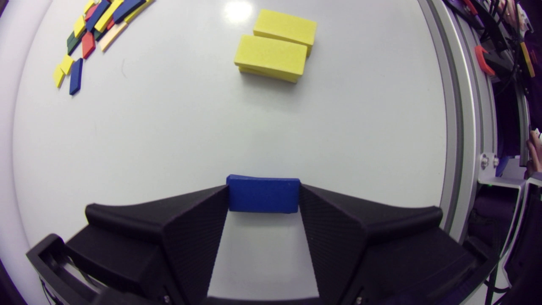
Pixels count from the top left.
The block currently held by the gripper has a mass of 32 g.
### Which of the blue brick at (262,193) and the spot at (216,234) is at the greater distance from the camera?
blue brick at (262,193)

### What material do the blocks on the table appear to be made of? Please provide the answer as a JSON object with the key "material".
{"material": "wood"}

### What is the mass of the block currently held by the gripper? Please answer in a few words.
32 g

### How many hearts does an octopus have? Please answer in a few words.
Three hearts

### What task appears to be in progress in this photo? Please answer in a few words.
Picking up and arranging coloured blocks

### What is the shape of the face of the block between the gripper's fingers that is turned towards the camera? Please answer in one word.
Rectangle

